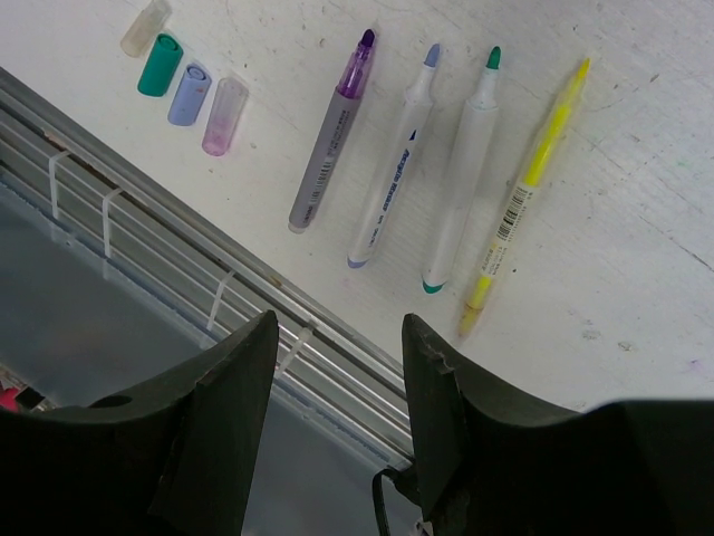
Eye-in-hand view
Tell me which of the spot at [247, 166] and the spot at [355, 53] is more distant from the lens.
the spot at [247, 166]
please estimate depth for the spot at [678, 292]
0.177 m
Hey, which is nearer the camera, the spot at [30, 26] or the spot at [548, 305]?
the spot at [548, 305]
